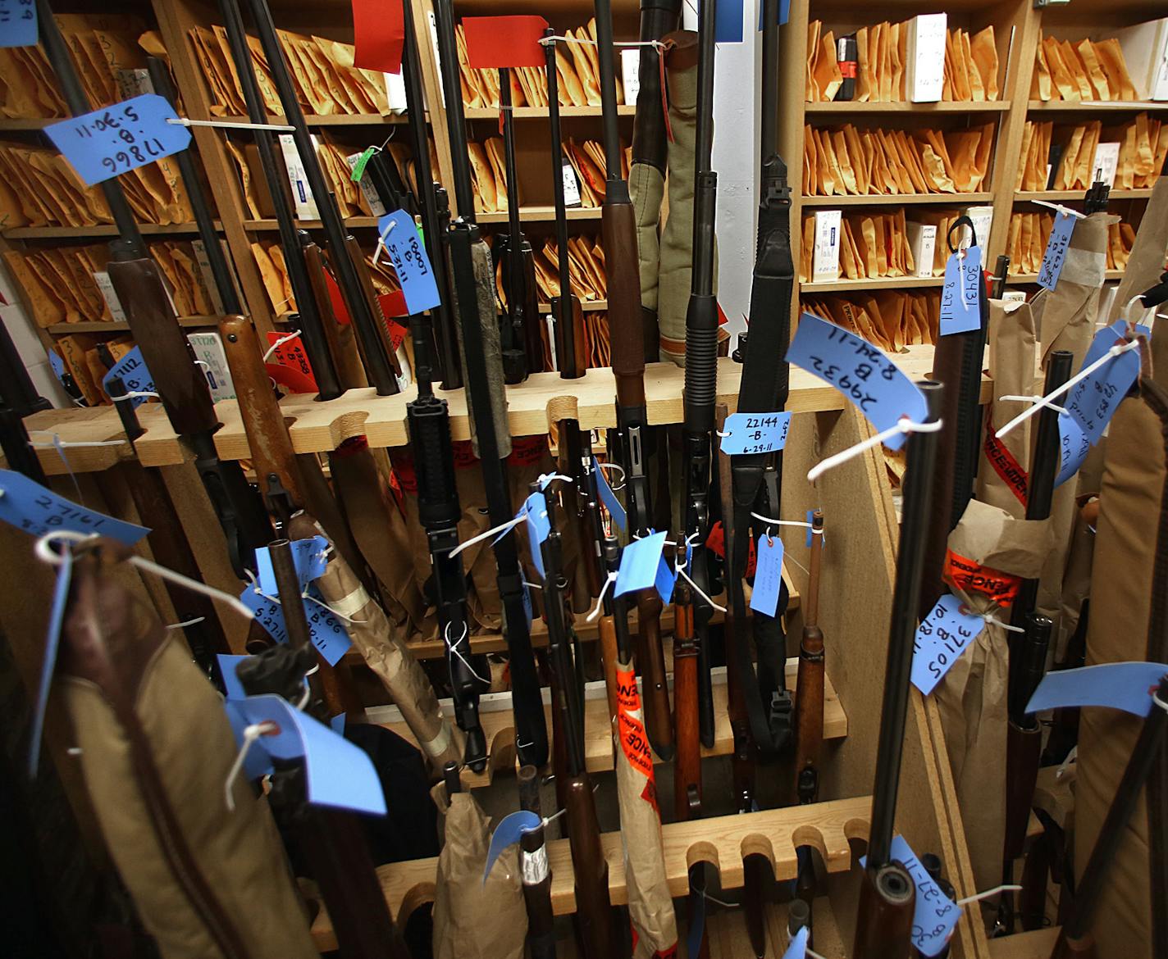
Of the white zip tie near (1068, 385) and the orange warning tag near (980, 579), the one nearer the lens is the white zip tie.
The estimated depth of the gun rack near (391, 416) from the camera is 85.4cm.
